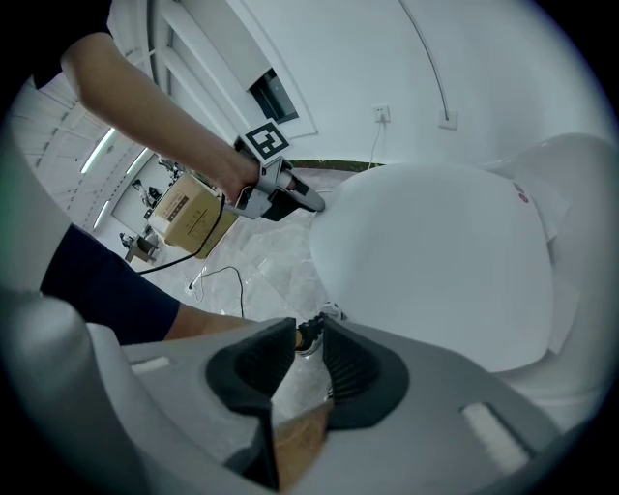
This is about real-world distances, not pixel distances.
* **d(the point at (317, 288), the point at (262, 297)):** 0.346m.
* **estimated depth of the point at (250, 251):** 1.071m.
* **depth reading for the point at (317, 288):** 0.698m.
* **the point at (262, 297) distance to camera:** 0.807m.
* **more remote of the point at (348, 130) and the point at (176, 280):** The point at (176, 280).
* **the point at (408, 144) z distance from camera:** 0.630m.
